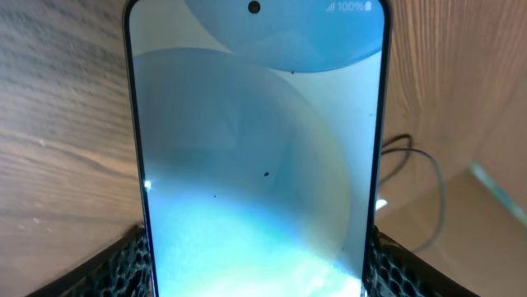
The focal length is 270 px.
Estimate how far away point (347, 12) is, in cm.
7.3
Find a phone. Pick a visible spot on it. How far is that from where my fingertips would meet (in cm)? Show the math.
Where the fingertips would meet: at (261, 243), depth ≈ 9.5 cm
Phone: at (256, 165), depth ≈ 8.3 cm
Forward = object depth − fingertip depth = 8.3 − 9.5 = -1.2 cm
Right of the fingertips ≈ -0.1 cm
Down from the fingertips ≈ -2.9 cm
Distance = √(forward² + right² + down²) = √((-1.2)² + (-0.1)² + (-2.9)²) = 3.1 cm
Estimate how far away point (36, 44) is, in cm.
11.3
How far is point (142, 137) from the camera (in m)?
0.082
